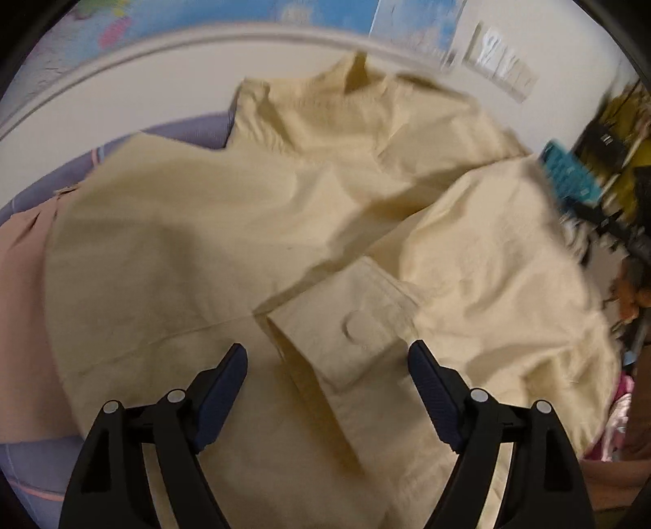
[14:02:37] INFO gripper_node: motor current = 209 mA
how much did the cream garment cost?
can't tell from the photo
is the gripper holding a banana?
no
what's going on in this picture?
a black two-fingered gripper is reaching toward a crumpled cream-coloured garment with a buttoned flap, with other fabric beside it and a pale wall behind.
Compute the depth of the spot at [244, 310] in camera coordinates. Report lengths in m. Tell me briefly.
Estimated at 0.134 m.
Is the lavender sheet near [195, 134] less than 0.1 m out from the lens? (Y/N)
N
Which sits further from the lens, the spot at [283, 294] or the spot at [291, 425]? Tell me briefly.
Farther: the spot at [283, 294]
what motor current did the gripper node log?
209 mA
